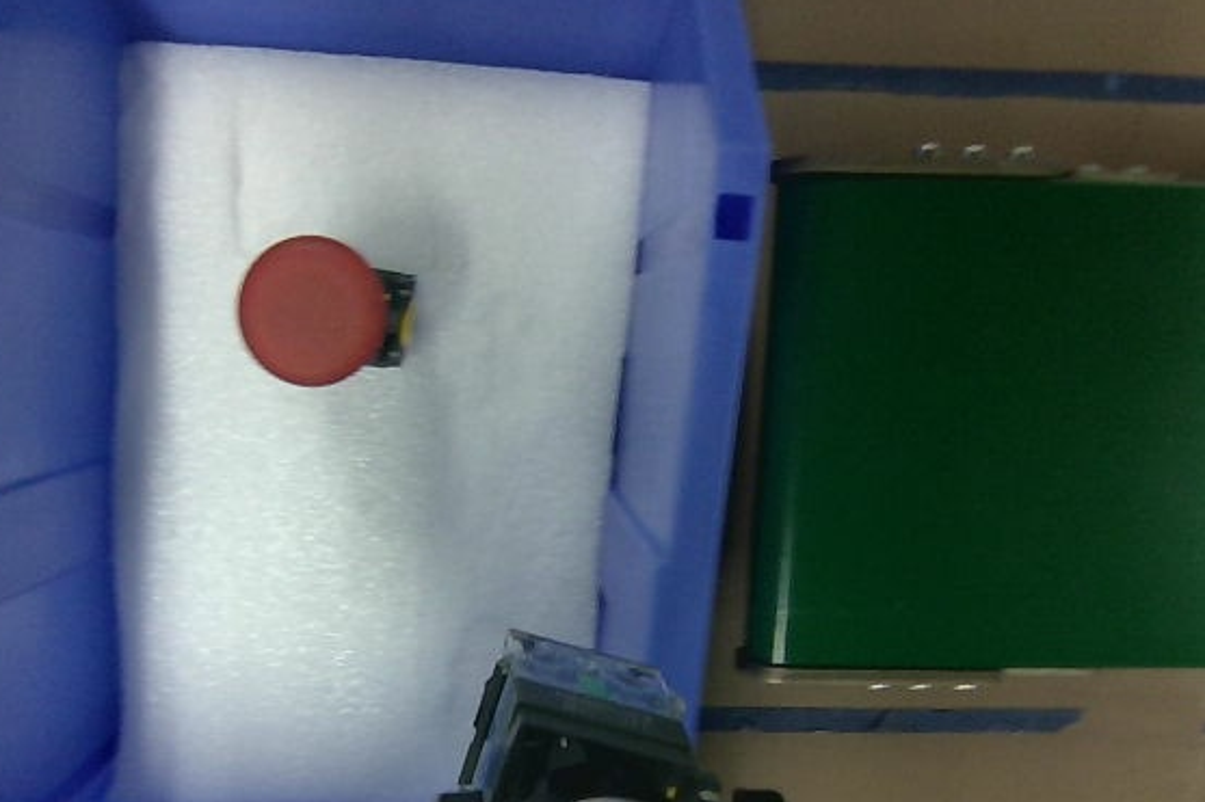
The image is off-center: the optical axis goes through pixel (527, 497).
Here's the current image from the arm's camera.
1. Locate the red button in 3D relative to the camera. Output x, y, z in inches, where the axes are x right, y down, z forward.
(-2.3, -2.2, 11.0)
